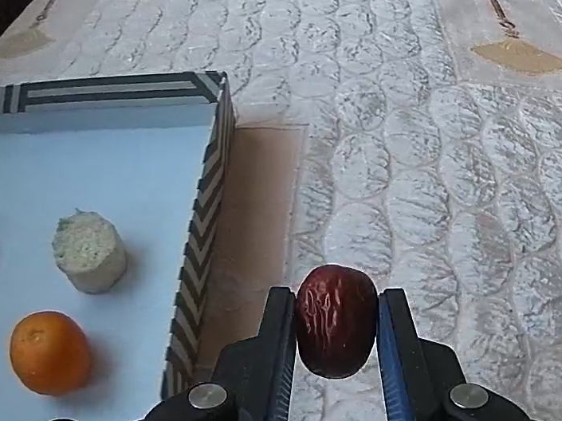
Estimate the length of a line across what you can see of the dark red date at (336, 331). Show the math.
True size ≈ 2.8 cm
Edge pixels: (336, 265), (336, 378)
Size in pixels = 378 − 265 = 113 px
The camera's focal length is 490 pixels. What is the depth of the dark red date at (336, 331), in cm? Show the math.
Depth = focal length × true size / size in pixels = 490 × 2.8 / 113 = 12.1 cm
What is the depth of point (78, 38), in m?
0.331
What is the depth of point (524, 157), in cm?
25.5
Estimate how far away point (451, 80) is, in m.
0.295
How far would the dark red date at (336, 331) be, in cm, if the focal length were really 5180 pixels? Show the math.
Depth = focal length × true size / size in pixels = 5180 × 2.8 / 113 = 128.4 cm
